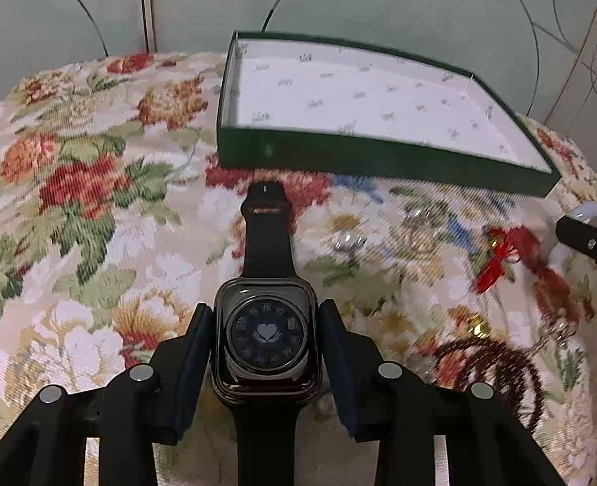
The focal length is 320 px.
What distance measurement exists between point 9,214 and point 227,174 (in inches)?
6.61

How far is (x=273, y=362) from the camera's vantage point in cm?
10.0

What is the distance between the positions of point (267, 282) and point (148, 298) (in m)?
0.071

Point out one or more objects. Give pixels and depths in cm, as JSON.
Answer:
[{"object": "floral tabletop", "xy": [66, 207], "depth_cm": 16.8}, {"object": "black watch", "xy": [266, 341], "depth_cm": 10.3}]

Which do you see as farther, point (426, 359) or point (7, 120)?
point (7, 120)

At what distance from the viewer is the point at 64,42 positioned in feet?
0.983

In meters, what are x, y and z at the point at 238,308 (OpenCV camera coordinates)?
(-0.021, 0.023, 0.110)

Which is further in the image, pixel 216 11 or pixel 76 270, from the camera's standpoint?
pixel 216 11

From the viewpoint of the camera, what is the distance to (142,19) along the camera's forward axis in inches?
12.12

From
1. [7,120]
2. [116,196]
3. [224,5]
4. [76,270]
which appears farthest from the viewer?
[224,5]

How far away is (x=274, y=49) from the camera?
1.040ft

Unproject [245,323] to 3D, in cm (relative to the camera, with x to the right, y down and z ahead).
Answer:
(-1.8, 2.8, 10.6)

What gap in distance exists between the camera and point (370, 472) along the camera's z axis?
0.114 m

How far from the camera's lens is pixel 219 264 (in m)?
0.164

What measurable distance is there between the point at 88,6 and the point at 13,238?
35.7 cm

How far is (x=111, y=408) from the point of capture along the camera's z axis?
0.057m

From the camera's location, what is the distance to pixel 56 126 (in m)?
0.217

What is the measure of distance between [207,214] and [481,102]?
38.7 cm
